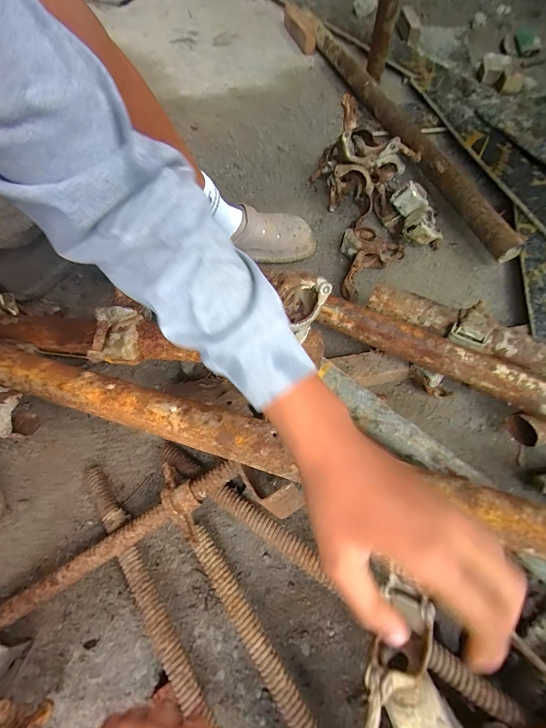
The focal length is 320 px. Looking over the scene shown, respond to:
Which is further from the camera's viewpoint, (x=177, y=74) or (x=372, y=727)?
(x=177, y=74)

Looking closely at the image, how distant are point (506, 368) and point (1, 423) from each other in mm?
652

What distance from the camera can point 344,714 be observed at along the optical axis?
1.238 ft

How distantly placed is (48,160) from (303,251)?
0.508 metres

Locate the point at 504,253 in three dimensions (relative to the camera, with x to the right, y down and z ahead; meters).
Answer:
(0.434, -0.208, 0.604)

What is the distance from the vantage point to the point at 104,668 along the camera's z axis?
403mm

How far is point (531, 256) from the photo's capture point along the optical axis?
0.612 metres

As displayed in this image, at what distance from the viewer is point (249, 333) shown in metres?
0.217

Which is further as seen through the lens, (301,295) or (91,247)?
(301,295)

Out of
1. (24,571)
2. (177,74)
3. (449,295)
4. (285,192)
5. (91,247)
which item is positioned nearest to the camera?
(91,247)

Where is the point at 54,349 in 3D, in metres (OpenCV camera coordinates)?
(-0.303, -0.021, 0.448)

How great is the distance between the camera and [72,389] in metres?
0.368

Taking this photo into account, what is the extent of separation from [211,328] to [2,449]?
516 millimetres

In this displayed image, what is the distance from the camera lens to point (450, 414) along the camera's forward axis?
0.527 meters

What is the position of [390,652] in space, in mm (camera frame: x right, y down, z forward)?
(113, 277, 310)

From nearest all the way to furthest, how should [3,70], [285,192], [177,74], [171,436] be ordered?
[3,70], [171,436], [285,192], [177,74]

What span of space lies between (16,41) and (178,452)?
44.6 cm

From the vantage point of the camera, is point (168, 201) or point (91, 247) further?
point (91, 247)

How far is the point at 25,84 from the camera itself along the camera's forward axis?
0.544ft

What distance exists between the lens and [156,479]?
49.7 centimetres

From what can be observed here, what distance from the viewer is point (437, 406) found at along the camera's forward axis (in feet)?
1.747

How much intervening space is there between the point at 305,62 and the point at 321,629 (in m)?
1.407

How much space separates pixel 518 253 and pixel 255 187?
56.2 centimetres
